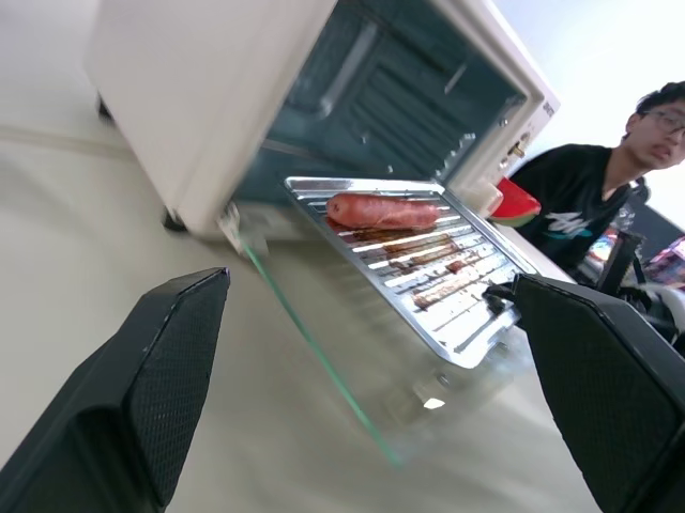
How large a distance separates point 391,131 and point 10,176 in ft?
1.145

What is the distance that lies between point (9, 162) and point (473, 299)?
0.980 ft

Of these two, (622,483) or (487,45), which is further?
(487,45)

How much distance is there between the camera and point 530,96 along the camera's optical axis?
37.8 cm

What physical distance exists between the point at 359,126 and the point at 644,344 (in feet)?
1.420

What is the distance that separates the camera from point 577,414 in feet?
0.245

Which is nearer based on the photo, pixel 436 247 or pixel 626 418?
pixel 626 418

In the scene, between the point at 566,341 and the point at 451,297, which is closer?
the point at 566,341

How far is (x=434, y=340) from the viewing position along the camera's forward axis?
220 millimetres

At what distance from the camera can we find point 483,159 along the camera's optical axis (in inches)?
16.94

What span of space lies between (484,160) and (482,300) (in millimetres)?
184

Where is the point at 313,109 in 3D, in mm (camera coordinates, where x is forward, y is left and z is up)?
(453, 32, 160)

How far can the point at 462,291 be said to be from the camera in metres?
0.304

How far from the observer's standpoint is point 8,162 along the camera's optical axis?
0.228 m

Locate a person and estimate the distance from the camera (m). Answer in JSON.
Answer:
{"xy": [611, 183], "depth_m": 1.002}

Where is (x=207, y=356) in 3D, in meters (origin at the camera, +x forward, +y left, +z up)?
(0.085, 0.027, -0.020)

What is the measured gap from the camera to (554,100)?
39.6 cm

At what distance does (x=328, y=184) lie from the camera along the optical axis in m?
0.295
